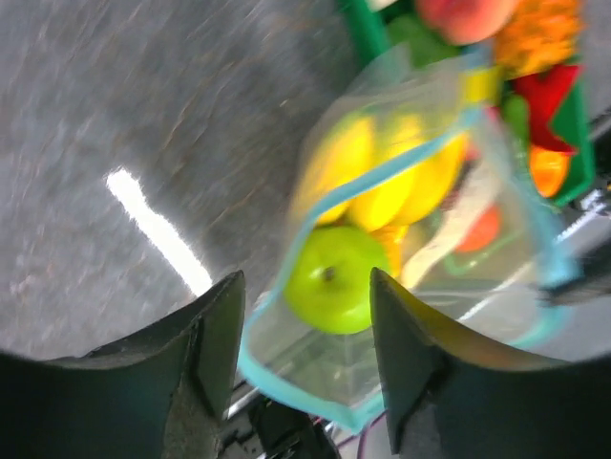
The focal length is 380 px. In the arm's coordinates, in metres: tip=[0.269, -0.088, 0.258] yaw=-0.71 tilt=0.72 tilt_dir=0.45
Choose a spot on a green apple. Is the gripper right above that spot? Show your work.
Green apple: pixel (327, 286)
Going straight down, the gripper lands at: (227, 197)
Offset right in the picture ~ 0.048 m
Offset up in the picture ~ -0.045 m
Picture right, in the arm's axes = (cos(yaw), sin(yaw)) = (cos(-0.71), sin(-0.71)) = (0.758, -0.652)
Picture up, in the arm's axes = (-sin(yaw), cos(yaw)) = (0.652, 0.758)
Move = offset right * picture right + offset up * picture up = 0.048 * (0.758, -0.652) + (-0.045) * (0.652, 0.758) = (0.007, -0.065) m
Target = tip + move = (0.269, -0.088) + (0.007, -0.065) = (0.276, -0.153) m
Length of the move = sqrt(0.007**2 + (-0.065)**2) = 0.065 m
Lined up (within 0.02 m)? 0.065 >= 0.02, so no
